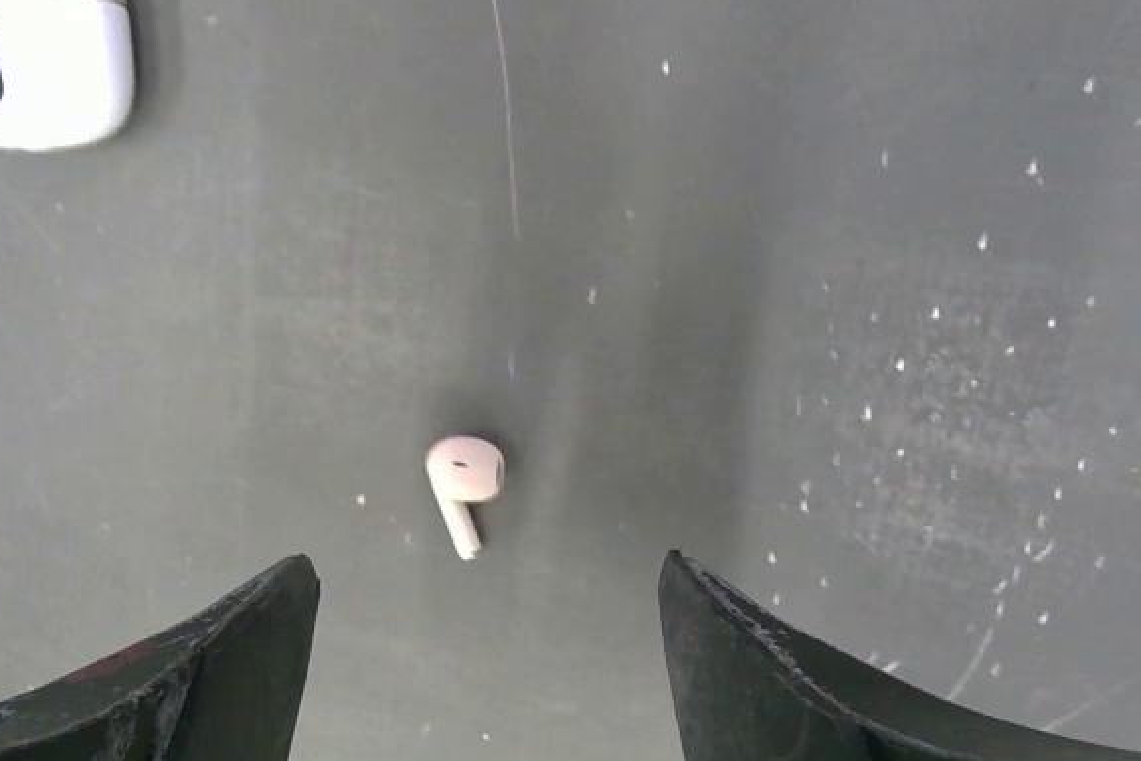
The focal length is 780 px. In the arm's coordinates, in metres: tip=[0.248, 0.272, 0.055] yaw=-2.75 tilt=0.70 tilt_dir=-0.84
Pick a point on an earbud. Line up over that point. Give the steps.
Earbud: pixel (461, 463)
Where the gripper would land: (537, 514)
Gap right in the image ~ -0.015 m
Gap up in the image ~ 0.014 m
Image right, in the arm's axes = (cos(yaw), sin(yaw)) = (cos(-2.75), sin(-2.75)) = (-0.924, -0.382)
Image up, in the arm's axes = (-sin(yaw), cos(yaw)) = (0.382, -0.924)
Move = gap right * image right + gap up * image up = -0.015 * (-0.924, -0.382) + 0.014 * (0.382, -0.924) = (0.019, -0.007) m
Goal = tip + move = (0.248, 0.272) + (0.019, -0.007) = (0.267, 0.265) m
Distance to move = sqrt(0.019**2 + (-0.007)**2) = 0.02025 m
Lined up before moving (within 0.02 m)? 0.02025 >= 0.02, so no
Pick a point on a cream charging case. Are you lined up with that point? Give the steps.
Cream charging case: pixel (18, 68)
Where the gripper would land: (537, 514)
Gap right in the image ~ -0.112 m
Gap up in the image ~ 0.099 m
Image right, in the arm's axes = (cos(yaw), sin(yaw)) = (cos(-2.75), sin(-2.75)) = (-0.924, -0.382)
Image up, in the arm's axes = (-sin(yaw), cos(yaw)) = (0.382, -0.924)
Move = gap right * image right + gap up * image up = -0.112 * (-0.924, -0.382) + 0.099 * (0.382, -0.924) = (0.141, -0.049) m
Goal = tip + move = (0.248, 0.272) + (0.141, -0.049) = (0.389, 0.223) m
Distance to move = sqrt(0.141**2 + (-0.049)**2) = 0.149 m
Lined up (within 0.02 m)? 0.149 >= 0.02, so no
